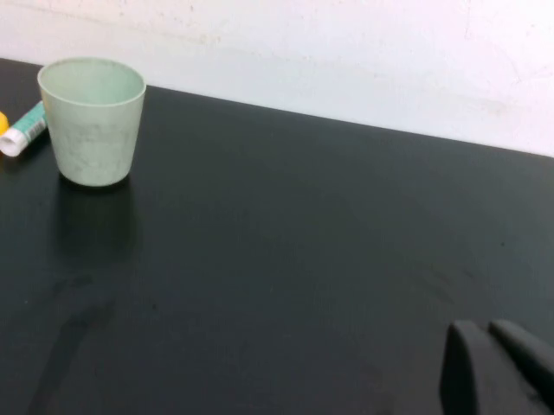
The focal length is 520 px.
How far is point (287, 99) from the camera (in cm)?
64.0
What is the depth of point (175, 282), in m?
0.393
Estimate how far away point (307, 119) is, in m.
0.632
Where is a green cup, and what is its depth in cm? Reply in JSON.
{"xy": [92, 118], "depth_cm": 39.9}
